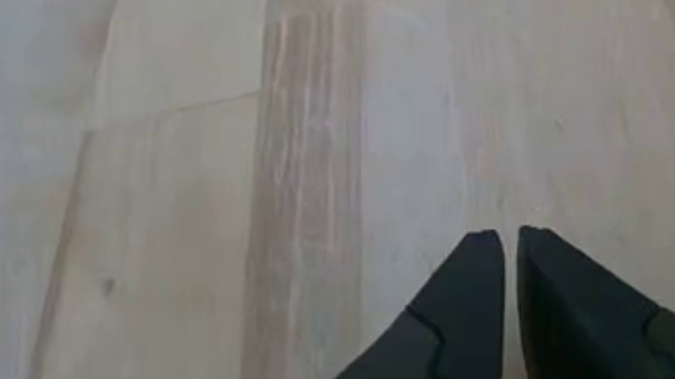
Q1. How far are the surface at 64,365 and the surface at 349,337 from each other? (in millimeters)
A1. That's roughly 62 millimeters.

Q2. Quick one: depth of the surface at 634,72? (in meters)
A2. The camera is 0.127 meters from the surface at 634,72.

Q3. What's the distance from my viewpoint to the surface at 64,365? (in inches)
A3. I'd say 5.8 inches.

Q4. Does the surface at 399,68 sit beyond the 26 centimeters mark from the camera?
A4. No

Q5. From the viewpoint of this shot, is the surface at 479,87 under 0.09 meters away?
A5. No

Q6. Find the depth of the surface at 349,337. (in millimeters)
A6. 127 millimeters from the camera.

